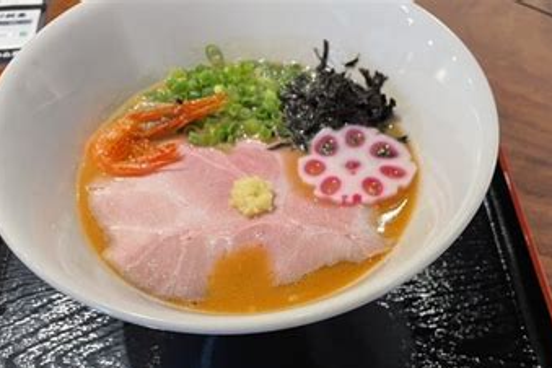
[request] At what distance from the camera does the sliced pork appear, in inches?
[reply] 18.8 inches.
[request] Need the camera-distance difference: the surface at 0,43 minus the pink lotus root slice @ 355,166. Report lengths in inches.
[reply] 3.8 inches.
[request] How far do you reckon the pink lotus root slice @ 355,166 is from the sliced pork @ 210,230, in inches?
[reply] 2.9 inches.
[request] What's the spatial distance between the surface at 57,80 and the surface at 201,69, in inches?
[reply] 3.0 inches.
